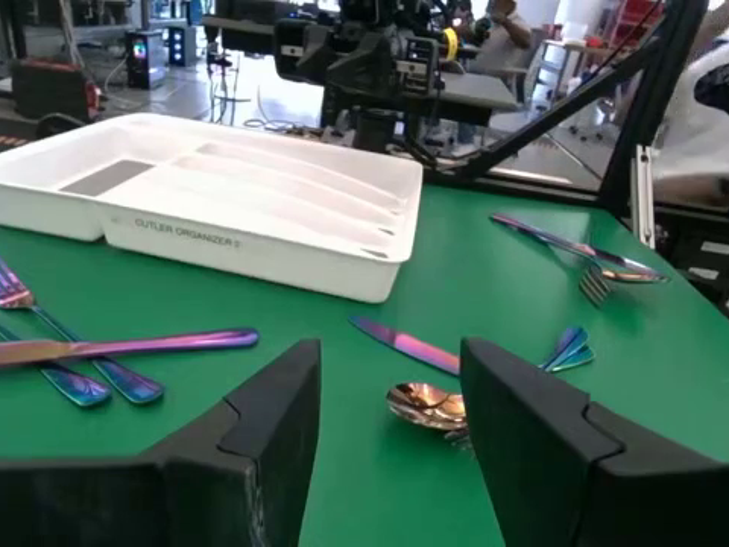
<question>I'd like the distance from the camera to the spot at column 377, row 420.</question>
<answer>Approximately 0.306m.</answer>
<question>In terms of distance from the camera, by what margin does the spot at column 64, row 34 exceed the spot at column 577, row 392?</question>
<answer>Approximately 4.024m.</answer>
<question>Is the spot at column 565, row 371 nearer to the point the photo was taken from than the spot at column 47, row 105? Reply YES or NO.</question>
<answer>YES.</answer>
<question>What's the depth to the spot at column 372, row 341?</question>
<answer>Approximately 0.379m.</answer>
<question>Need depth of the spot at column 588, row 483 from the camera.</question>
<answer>Approximately 0.061m.</answer>
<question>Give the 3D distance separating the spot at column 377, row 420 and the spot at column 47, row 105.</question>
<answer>Approximately 4.293m.</answer>
